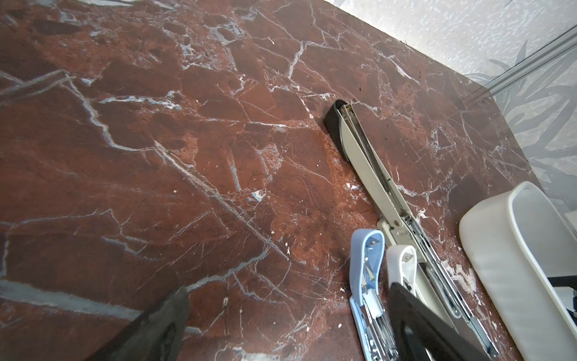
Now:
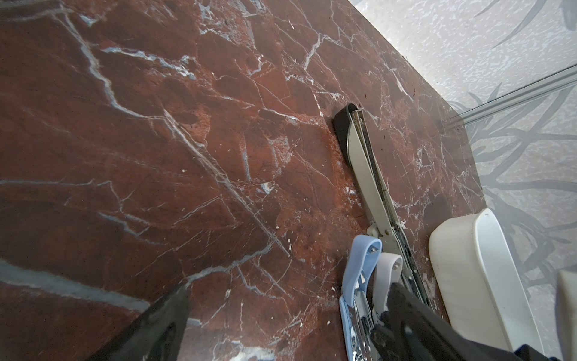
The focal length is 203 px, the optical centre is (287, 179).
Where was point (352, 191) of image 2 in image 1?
[355, 187]
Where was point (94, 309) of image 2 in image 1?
[102, 322]
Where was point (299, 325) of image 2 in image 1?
[306, 329]
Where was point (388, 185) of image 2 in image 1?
[397, 174]
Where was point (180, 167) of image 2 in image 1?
[171, 188]
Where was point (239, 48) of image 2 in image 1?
[220, 73]
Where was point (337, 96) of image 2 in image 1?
[327, 95]
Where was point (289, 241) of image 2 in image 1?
[287, 244]
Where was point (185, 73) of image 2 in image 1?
[171, 106]
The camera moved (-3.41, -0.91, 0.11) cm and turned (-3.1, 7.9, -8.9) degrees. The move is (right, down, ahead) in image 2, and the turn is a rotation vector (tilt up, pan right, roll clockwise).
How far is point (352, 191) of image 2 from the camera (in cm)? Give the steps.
In image 1: (355, 187)
Lens distortion: small
Without the rotation = (355, 187) rotated by (3.1, -7.9, 8.9) degrees = (324, 184)
Disparity in x = 324 − 352 = -28 px
Pixels from centre = 324 − 287 = 37 px
Depth = (focal length × move right − pixels from centre × move ahead) ÷ disparity = (203 × (-3.41) − 37 × 0.11) ÷ (-28) = (-692.23 − 4.07) ÷ (-28) = -696.3 ÷ (-28) = 24.9 cm
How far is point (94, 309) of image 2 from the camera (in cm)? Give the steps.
In image 1: (102, 322)
Lens distortion: small, but non-square pixels can throw off triangulation
Depth by eye ≈ 10.1 cm
